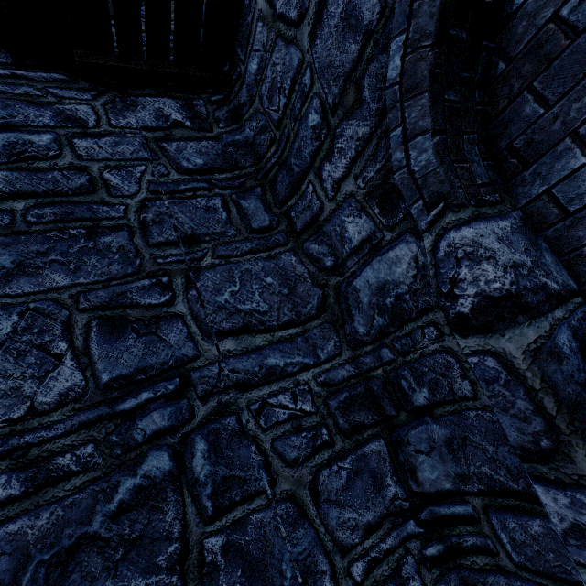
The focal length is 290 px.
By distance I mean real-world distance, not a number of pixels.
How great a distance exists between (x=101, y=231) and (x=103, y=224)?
0.22 ft

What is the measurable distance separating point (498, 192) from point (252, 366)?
2.16m

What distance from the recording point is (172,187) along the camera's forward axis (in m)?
2.95

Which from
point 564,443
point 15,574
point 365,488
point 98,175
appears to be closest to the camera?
point 564,443

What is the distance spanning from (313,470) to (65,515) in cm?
159

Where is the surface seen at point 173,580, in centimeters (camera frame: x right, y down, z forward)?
(-71, 171, 174)

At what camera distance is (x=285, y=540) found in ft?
6.62

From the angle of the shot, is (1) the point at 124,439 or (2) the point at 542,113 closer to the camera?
(2) the point at 542,113

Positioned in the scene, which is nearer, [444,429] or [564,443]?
[564,443]

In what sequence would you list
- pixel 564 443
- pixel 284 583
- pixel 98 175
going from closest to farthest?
pixel 564 443
pixel 284 583
pixel 98 175

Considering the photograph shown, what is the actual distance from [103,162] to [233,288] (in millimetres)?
1744

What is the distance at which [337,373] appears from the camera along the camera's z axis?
2.67 metres

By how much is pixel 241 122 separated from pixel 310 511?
3986 mm

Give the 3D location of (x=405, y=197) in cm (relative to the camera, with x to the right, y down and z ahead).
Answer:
(73, -63, 192)

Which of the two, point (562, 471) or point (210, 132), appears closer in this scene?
point (562, 471)

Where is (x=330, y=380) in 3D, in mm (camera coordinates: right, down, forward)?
(344, 791, 2650)

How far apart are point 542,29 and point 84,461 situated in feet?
12.0

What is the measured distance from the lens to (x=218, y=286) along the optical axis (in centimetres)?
266

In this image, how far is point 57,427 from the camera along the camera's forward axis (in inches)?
72.9

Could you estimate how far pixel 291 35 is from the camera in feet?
8.45

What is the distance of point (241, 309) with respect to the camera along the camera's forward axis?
2.64 m

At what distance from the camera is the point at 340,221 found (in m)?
2.61

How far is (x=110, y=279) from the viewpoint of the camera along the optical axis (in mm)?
2352
